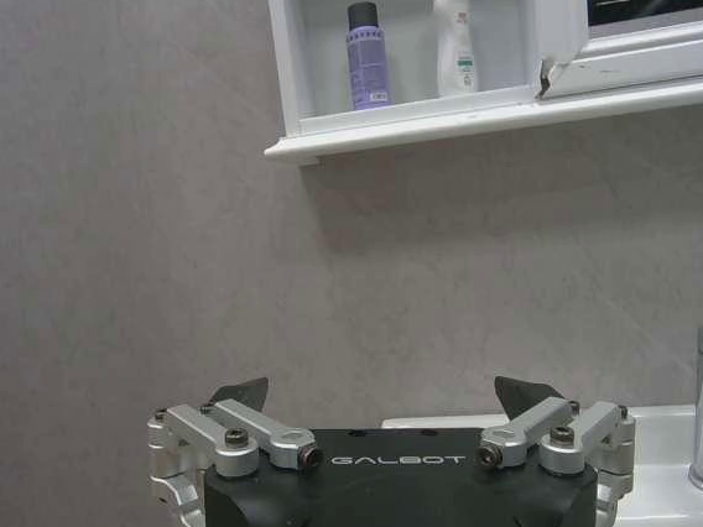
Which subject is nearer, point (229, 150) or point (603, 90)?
point (603, 90)

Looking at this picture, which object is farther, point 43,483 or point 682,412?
point 43,483

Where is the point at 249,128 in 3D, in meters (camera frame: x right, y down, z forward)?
(-0.132, -0.176, 0.637)

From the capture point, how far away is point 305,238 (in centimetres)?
65.0

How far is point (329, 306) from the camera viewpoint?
66.4cm

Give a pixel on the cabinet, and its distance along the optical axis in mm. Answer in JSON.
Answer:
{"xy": [287, 83], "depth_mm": 543}

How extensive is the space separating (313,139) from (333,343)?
0.939 feet

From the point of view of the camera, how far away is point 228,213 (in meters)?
0.663

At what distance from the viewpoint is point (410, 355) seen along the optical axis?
0.659 m

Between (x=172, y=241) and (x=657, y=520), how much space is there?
0.688 metres

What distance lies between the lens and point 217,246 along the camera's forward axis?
675 millimetres

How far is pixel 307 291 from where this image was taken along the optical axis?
0.665 metres

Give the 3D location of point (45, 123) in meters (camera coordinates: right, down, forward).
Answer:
(-0.431, -0.198, 0.687)

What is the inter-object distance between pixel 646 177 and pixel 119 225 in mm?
693

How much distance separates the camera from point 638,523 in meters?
0.521

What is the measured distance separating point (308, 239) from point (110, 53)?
362 mm

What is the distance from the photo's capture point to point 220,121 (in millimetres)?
642
